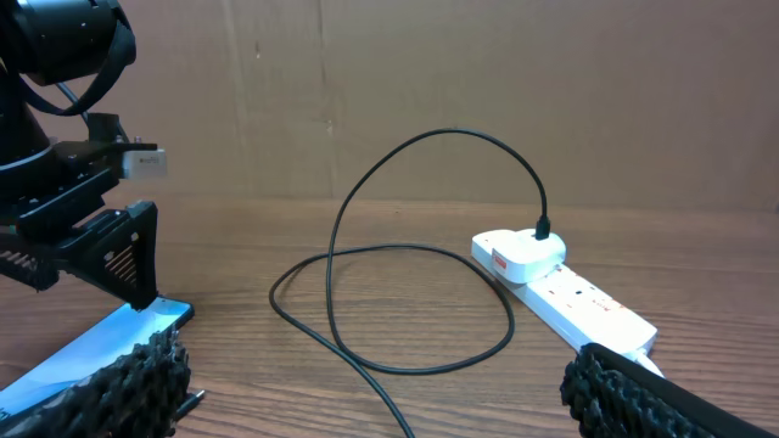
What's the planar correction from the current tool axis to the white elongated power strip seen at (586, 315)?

169 millimeters to the right / 143 millimeters down

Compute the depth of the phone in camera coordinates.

approx. 364 millimeters

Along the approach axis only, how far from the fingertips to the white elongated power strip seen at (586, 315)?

approx. 198 millimeters

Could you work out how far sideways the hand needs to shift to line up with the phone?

243 millimeters to the left

